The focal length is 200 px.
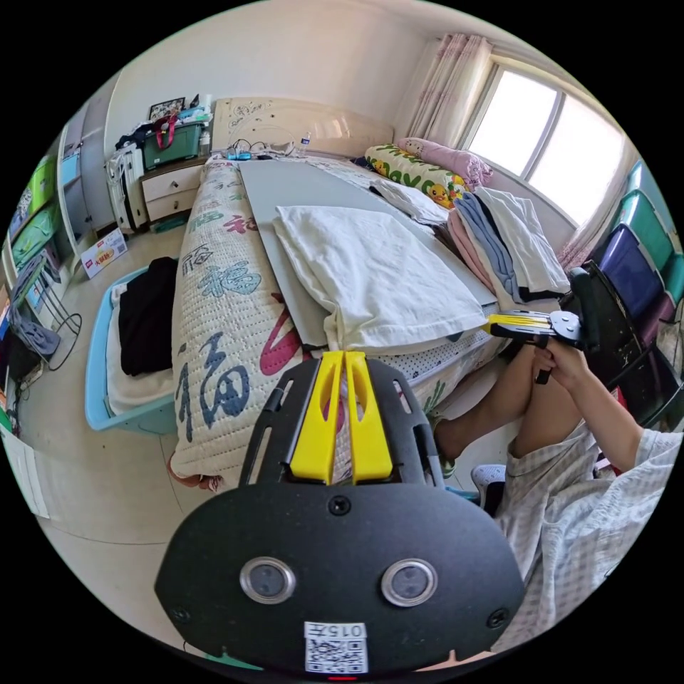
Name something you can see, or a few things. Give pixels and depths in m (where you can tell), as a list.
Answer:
- grey board (285, 189): 0.471 m
- T-shirt (377, 274): 0.255 m
- headboard (299, 128)
- bed (214, 285): 0.214 m

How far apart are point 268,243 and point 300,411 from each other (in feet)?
0.93

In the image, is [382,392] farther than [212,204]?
No

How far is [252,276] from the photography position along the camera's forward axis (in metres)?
0.23

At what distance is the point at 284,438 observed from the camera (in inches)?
2.72

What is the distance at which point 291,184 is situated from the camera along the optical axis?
51.6cm

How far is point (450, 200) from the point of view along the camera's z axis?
1.06m

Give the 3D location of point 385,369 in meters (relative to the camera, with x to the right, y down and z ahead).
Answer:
(0.022, 0.011, 0.104)

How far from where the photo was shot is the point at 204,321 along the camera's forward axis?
18.6cm

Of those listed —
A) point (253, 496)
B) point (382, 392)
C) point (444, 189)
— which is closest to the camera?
point (253, 496)

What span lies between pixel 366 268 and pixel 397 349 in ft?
0.40

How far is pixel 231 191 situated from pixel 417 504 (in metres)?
0.80

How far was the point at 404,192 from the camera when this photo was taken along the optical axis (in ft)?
2.02

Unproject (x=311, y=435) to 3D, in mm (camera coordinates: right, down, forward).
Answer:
(-12, 33, 71)

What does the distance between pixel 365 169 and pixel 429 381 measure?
185.8 centimetres

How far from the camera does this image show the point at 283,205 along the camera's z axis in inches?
15.00

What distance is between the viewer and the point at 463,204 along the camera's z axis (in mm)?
428

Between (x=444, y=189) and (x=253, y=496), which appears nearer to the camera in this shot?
(x=253, y=496)
